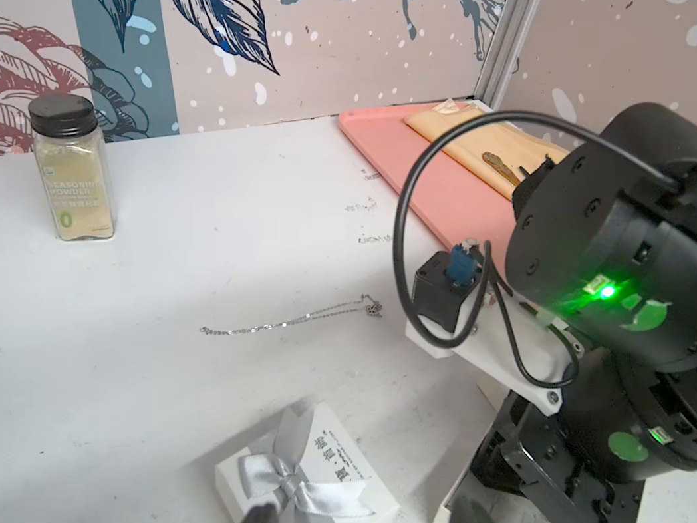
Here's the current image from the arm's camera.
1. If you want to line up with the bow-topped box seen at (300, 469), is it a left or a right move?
Left
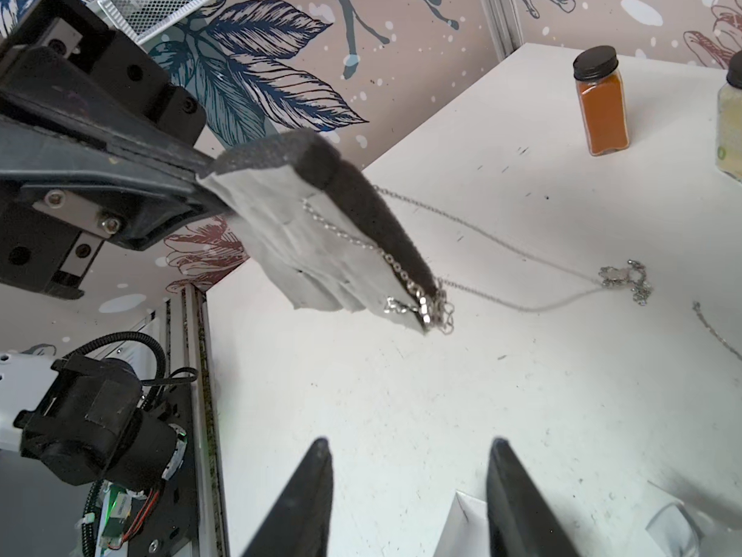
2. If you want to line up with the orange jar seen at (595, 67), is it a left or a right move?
Right
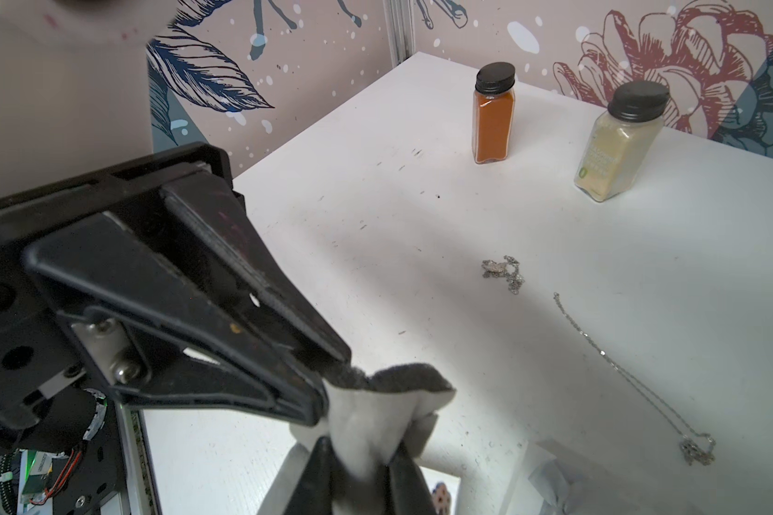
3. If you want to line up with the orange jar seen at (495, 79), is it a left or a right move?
Right
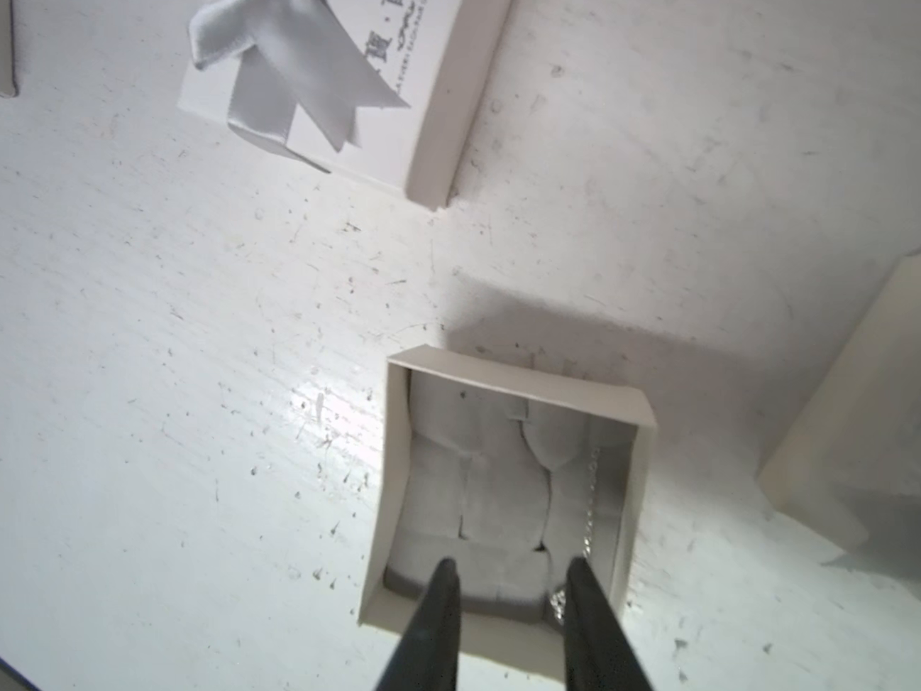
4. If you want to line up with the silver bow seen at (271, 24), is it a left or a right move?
Left
